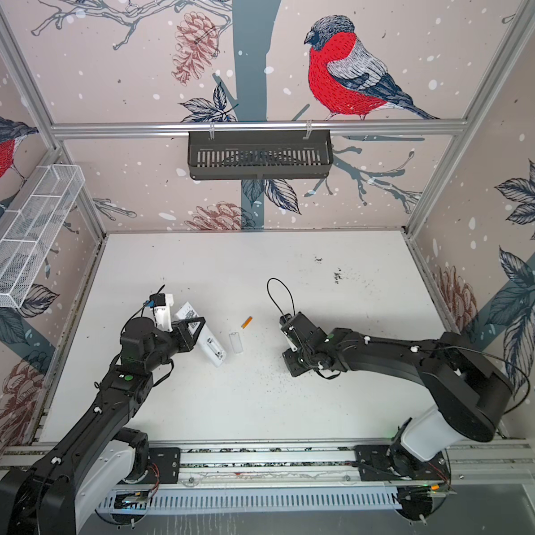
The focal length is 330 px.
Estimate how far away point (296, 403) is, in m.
0.84
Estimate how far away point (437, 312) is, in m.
1.02
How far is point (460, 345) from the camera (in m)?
0.48
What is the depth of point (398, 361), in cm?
52.4
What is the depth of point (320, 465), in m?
0.76
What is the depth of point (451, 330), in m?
1.02
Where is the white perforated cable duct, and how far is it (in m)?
(255, 497), 0.712 m
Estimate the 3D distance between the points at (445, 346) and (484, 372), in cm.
5.7
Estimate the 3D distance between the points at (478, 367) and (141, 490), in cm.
71.3
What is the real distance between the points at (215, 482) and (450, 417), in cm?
51.8
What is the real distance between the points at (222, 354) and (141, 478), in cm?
31.9
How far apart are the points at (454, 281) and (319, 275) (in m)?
0.41
